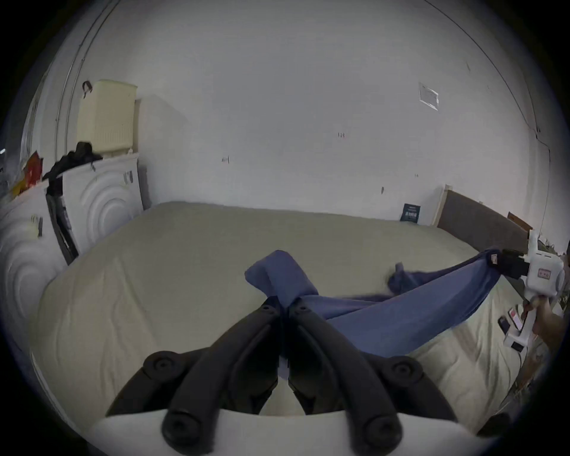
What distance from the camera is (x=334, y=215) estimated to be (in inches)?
37.87

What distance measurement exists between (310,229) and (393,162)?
0.73 meters

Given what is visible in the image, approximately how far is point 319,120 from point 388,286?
33.33 inches

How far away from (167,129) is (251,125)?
55.2 cm

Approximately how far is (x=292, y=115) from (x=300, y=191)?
1.444 feet

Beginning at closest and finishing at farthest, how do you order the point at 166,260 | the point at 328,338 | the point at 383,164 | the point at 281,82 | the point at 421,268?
the point at 328,338, the point at 166,260, the point at 421,268, the point at 281,82, the point at 383,164

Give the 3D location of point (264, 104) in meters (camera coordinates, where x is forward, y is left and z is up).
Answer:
(0.738, 0.112, 0.666)

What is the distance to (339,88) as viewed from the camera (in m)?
0.69

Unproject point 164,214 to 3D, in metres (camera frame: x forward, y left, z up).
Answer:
(0.725, 0.626, 0.074)

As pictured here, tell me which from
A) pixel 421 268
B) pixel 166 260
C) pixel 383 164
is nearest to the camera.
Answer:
pixel 166 260

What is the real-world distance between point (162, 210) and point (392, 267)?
1108 mm

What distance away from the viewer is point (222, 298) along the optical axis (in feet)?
1.12

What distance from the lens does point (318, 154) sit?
34.01 inches

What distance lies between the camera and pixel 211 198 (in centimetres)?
95.9

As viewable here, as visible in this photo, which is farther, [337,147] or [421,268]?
[337,147]

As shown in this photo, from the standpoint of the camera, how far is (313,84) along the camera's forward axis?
0.69 m

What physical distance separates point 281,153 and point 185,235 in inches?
25.07

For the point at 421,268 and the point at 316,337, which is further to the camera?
the point at 421,268

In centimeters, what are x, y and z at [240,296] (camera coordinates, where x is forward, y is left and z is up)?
(35.4, 10.3, -15.3)

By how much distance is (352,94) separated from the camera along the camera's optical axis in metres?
0.70

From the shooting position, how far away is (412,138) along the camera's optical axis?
790 mm

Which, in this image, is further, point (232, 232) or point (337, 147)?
point (337, 147)

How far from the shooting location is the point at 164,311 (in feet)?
0.88
